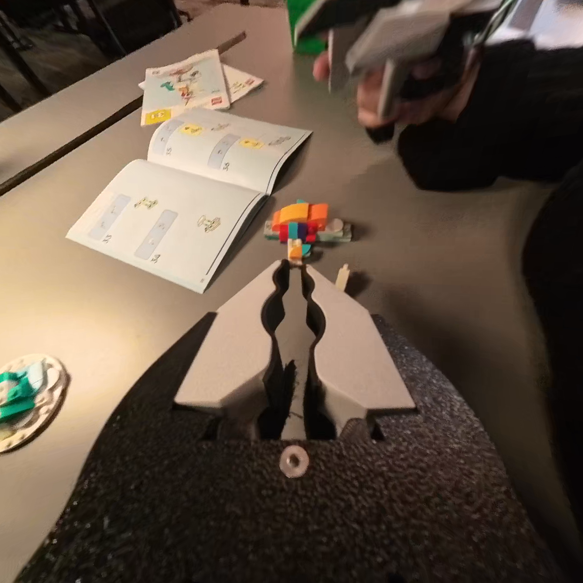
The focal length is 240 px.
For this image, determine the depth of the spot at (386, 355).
Roughly 3.1 inches
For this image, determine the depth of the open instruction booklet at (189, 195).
Roughly 10.0 inches
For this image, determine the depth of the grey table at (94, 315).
Roughly 8.1 inches
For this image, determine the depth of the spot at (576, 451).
Roughly 5.6 inches
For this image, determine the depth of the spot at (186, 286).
Roughly 8.4 inches
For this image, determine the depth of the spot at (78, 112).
Roughly 14.7 inches
